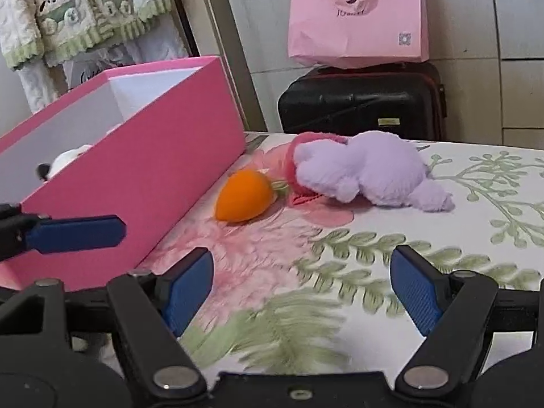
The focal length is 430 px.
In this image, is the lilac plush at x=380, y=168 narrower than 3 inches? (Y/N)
Y.
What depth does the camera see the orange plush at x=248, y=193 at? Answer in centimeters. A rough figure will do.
Approx. 34 centimeters.
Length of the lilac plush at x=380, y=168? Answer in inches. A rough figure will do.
Approx. 4 inches.
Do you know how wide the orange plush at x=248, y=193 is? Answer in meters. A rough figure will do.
Approx. 0.05 meters.
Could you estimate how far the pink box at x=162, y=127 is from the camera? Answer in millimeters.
Approx. 355 millimeters.
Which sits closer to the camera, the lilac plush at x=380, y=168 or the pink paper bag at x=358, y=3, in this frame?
The lilac plush.
